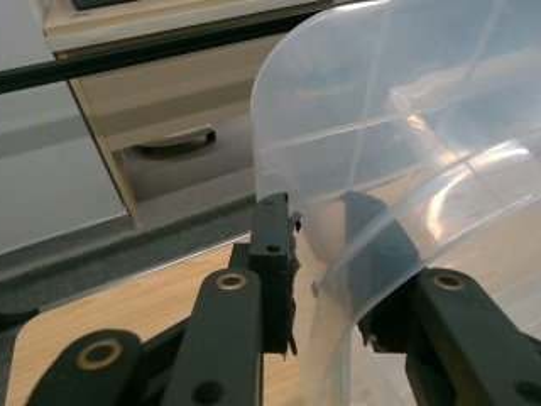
(1) How far from the spot at (63, 154) is the spot at (109, 120) (m)?
Solution: 0.18 metres.
(2) What's the camera depth reading for the spot at (256, 58) (m)?
Solution: 1.31 metres.
(3) Which object lies further away from the lens, the spot at (56, 210) or the spot at (119, 323)?
Solution: The spot at (56, 210).
(4) Is it the case that the spot at (60, 92) lies farther from the camera than the spot at (117, 170)? Answer yes or no.
Solution: No.
(5) How far does the spot at (109, 120) lie from the point of view of this shot (m)?
Solution: 1.24 metres.
